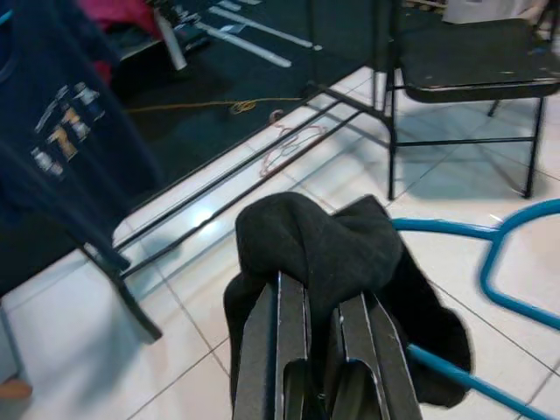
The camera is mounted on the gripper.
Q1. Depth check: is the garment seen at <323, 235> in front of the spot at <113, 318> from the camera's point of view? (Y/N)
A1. Y

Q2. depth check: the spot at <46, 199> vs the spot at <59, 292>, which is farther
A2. The spot at <59, 292>

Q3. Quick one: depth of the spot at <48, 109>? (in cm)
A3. 60.0 centimetres

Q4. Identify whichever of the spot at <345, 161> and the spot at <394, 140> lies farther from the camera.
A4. The spot at <345, 161>

